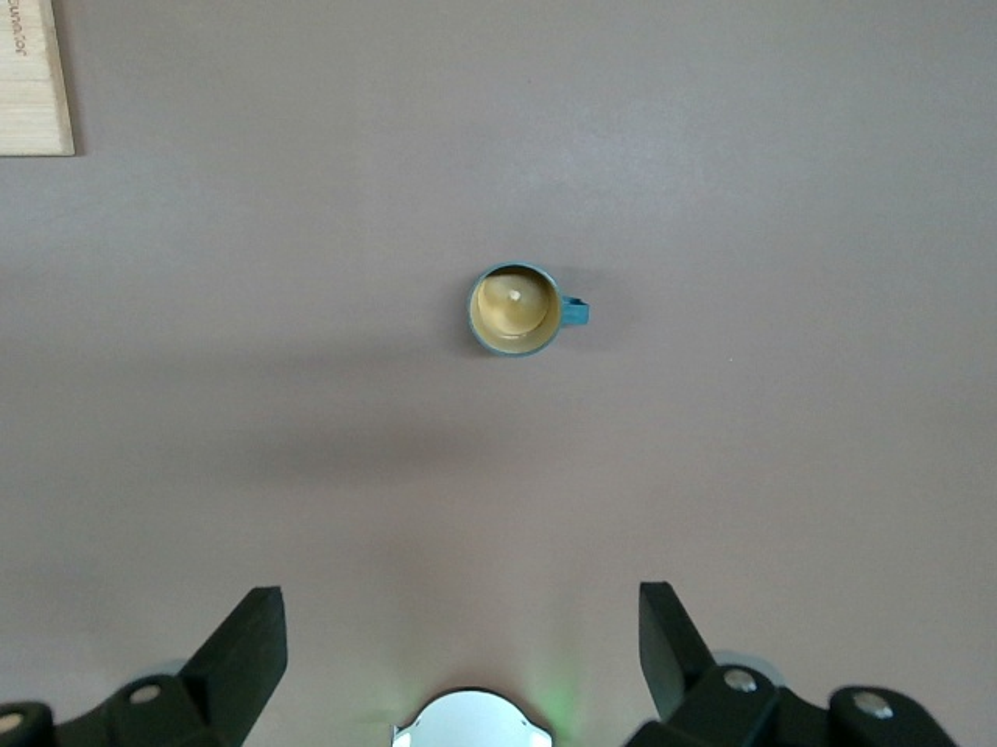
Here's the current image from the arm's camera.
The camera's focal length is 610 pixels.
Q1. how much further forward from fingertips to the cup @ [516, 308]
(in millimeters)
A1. 440 millimeters.

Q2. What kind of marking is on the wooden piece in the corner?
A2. Small reddish-brown lettering

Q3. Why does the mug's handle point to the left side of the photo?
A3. It doesn't; the mug's handle points to the right.

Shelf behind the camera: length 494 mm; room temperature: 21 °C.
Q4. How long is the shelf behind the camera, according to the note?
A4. The note gives the shelf's length as 494 mm.

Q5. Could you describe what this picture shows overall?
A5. A mug with a blue outside and a yellowish inside sits on a plain grey-beige surface, seen from above. Two black gripper fingers reach in from the bottom corners, with a pale rounded part between them. The corner of a light wooden piece shows at the top left.

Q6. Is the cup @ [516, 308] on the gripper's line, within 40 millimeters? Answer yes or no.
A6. no

